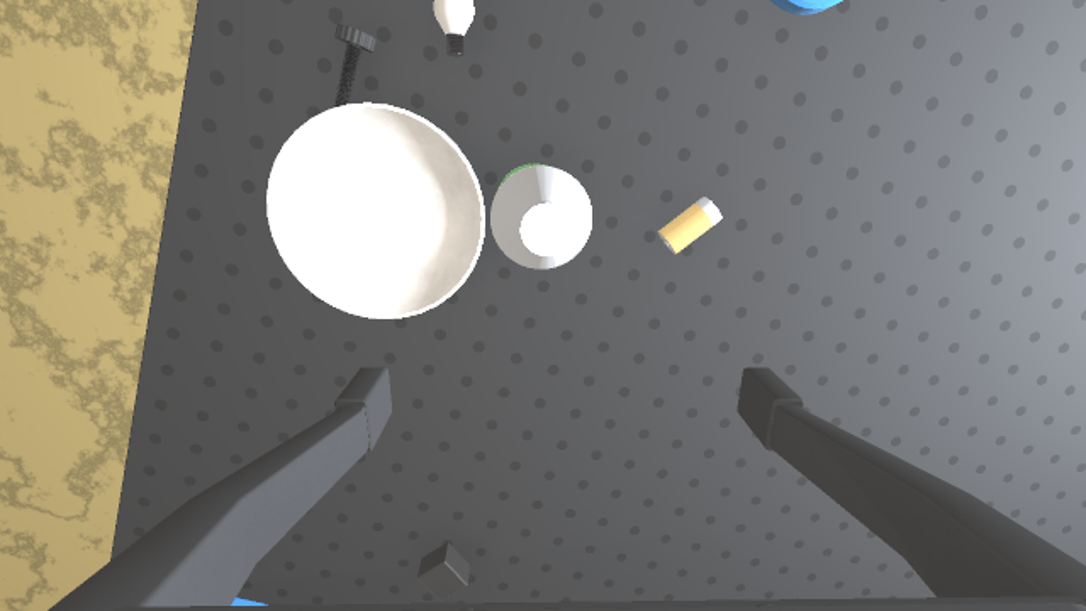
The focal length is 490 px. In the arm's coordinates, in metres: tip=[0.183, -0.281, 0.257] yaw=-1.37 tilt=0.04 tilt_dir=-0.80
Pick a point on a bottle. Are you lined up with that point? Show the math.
Bottle: at (540, 219)
Spot straight below the gripper: (535, 256)
Offset right in the picture ~ 0.001 m
Offset up in the picture ~ 0.027 m
Picture right, in the arm's axes = (cos(yaw), sin(yaw)) = (cos(-1.37), sin(-1.37)) = (0.199, -0.980)
Picture up, in the arm's axes = (-sin(yaw), cos(yaw)) = (0.980, 0.199)
Move = offset right * picture right + offset up * picture up = 0.001 * (0.199, -0.980) + 0.027 * (0.980, 0.199) = (0.027, 0.004) m
New position = tip + move = (0.183, -0.281) + (0.027, 0.004) = (0.210, -0.277) m
Distance to move = sqrt(0.027**2 + 0.004**2) = 0.027 m
Lined up (within 0.02 m)? 0.027 >= 0.02, so no
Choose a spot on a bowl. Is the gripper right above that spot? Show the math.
Bowl: at (375, 211)
Spot straight below the gripper: (535, 256)
Offset right in the picture ~ -0.133 m
Offset up in the picture ~ 0.015 m
Picture right, in the arm's axes = (cos(yaw), sin(yaw)) = (cos(-1.37), sin(-1.37)) = (0.199, -0.980)
Picture up, in the arm's axes = (-sin(yaw), cos(yaw)) = (0.980, 0.199)
Move = offset right * picture right + offset up * picture up = -0.133 * (0.199, -0.980) + 0.015 * (0.980, 0.199) = (-0.012, 0.133) m
New position = tip + move = (0.183, -0.281) + (-0.012, 0.133) = (0.171, -0.148) m
Distance to move = sqrt((-0.012)**2 + 0.133**2) = 0.134 m
Lined up (within 0.02 m)? 0.134 >= 0.02, so no
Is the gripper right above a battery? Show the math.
Battery: at (689, 224)
Spot straight below the gripper: (535, 256)
Offset right in the picture ~ 0.140 m
Offset up in the picture ~ 0.006 m
Picture right, in the arm's axes = (cos(yaw), sin(yaw)) = (cos(-1.37), sin(-1.37)) = (0.199, -0.980)
Picture up, in the arm's axes = (-sin(yaw), cos(yaw)) = (0.980, 0.199)
Move = offset right * picture right + offset up * picture up = 0.140 * (0.199, -0.980) + 0.006 * (0.980, 0.199) = (0.034, -0.136) m
New position = tip + move = (0.183, -0.281) + (0.034, -0.136) = (0.217, -0.417) m
Distance to move = sqrt(0.034**2 + (-0.136)**2) = 0.140 m
Lined up (within 0.02 m)? 0.140 >= 0.02, so no
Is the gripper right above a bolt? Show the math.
Bolt: at (350, 58)
Spot straight below the gripper: (535, 256)
Offset right in the picture ~ -0.138 m
Offset up in the picture ~ 0.132 m
Picture right, in the arm's axes = (cos(yaw), sin(yaw)) = (cos(-1.37), sin(-1.37)) = (0.199, -0.980)
Picture up, in the arm's axes = (-sin(yaw), cos(yaw)) = (0.980, 0.199)
Move = offset right * picture right + offset up * picture up = -0.138 * (0.199, -0.980) + 0.132 * (0.980, 0.199) = (0.102, 0.162) m
New position = tip + move = (0.183, -0.281) + (0.102, 0.162) = (0.285, -0.119) m
Distance to move = sqrt(0.102**2 + 0.162**2) = 0.191 m
Lined up (within 0.02 m)? 0.191 >= 0.02, so no
